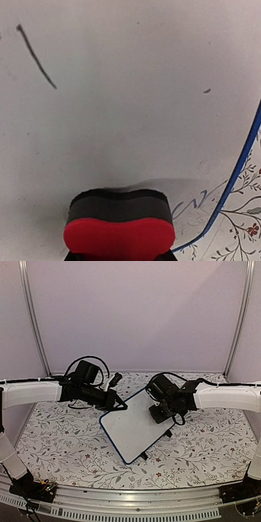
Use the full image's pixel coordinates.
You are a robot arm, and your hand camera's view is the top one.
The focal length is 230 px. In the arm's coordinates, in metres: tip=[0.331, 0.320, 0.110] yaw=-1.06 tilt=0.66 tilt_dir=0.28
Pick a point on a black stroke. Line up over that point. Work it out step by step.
Black stroke: at (32, 53)
Spot straight below the gripper: (120, 244)
Offset right in the image ≈ -0.028 m
Offset up in the image ≈ 0.058 m
Image right, in the arm's axes = (cos(yaw), sin(yaw)) = (cos(-1.06), sin(-1.06)) = (0.489, -0.872)
Image up, in the arm's axes = (-sin(yaw), cos(yaw)) = (0.872, 0.489)
Move = offset right · image right + offset up · image up = -0.028 · (0.489, -0.872) + 0.058 · (0.872, 0.489) = (0.037, 0.053) m
New position = tip + move = (0.331, 0.320) + (0.037, 0.053) = (0.368, 0.373) m
Length of the move = √(0.037² + 0.053²) = 0.065 m
Lined up before the move (within 0.02 m)? 0.065 ≥ 0.02, so no
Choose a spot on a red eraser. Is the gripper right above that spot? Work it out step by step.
Red eraser: at (119, 238)
Spot straight below the gripper: (120, 244)
Offset right in the image ≈ -0.005 m
Offset up in the image ≈ 0.010 m
Image right, in the arm's axes = (cos(yaw), sin(yaw)) = (cos(-1.06), sin(-1.06)) = (0.489, -0.872)
Image up, in the arm's axes = (-sin(yaw), cos(yaw)) = (0.872, 0.489)
Move = offset right · image right + offset up · image up = -0.005 · (0.489, -0.872) + 0.010 · (0.872, 0.489) = (0.006, 0.009) m
New position = tip + move = (0.331, 0.320) + (0.006, 0.009) = (0.337, 0.329) m
Length of the move = √(0.006² + 0.009²) = 0.011 m
Lined up (within 0.02 m)? 0.011 < 0.02, so yes
